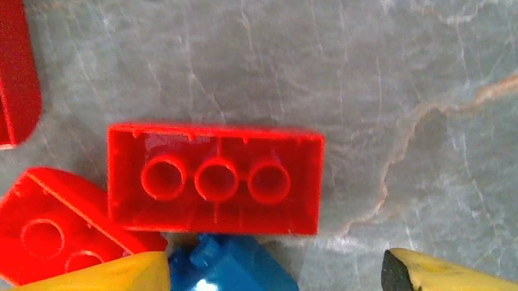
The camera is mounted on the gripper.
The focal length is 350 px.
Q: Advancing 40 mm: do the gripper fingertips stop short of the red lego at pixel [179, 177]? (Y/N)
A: N
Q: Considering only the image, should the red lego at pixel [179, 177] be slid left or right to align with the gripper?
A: right
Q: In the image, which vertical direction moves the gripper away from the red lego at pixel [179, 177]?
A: down
